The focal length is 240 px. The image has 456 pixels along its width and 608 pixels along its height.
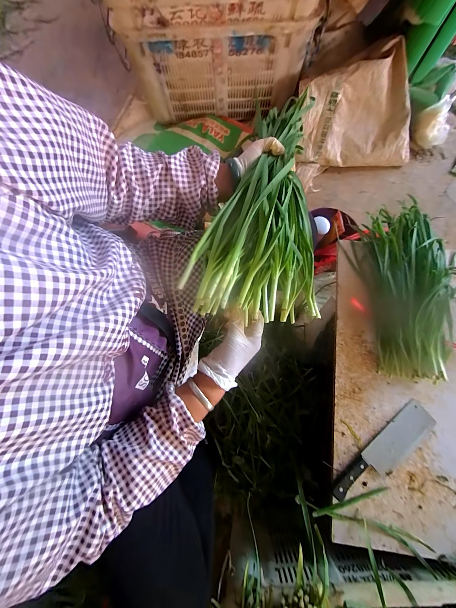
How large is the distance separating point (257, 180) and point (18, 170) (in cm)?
30.5

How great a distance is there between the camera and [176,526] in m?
0.420

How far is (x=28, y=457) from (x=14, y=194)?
21.6 cm

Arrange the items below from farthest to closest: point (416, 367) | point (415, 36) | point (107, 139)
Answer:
point (415, 36) > point (416, 367) > point (107, 139)

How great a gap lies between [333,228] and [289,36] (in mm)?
643

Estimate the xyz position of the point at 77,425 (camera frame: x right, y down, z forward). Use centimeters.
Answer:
(-14.9, 12.0, 23.6)

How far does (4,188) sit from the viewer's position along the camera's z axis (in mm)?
171

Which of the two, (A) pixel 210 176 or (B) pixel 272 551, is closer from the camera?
(A) pixel 210 176

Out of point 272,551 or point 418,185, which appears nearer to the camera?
point 272,551

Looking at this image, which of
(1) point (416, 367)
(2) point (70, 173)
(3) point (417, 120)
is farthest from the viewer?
(3) point (417, 120)

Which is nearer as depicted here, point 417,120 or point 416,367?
point 416,367

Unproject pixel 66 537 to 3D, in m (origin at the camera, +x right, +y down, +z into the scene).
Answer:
(-0.159, 0.228, 0.234)

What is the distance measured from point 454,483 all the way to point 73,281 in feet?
2.498

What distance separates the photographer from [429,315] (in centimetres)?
52.0

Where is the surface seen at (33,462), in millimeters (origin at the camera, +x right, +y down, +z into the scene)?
(-170, 138, 209)

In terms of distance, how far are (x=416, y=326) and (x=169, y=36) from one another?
1.106 m

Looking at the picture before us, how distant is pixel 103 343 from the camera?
22.9cm

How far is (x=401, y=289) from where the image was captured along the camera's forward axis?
1.816ft

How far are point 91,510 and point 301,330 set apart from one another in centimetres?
67.0

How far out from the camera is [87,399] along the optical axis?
9.60 inches

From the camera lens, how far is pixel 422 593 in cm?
41.6

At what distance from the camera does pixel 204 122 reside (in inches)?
39.82

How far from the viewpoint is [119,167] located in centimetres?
34.4
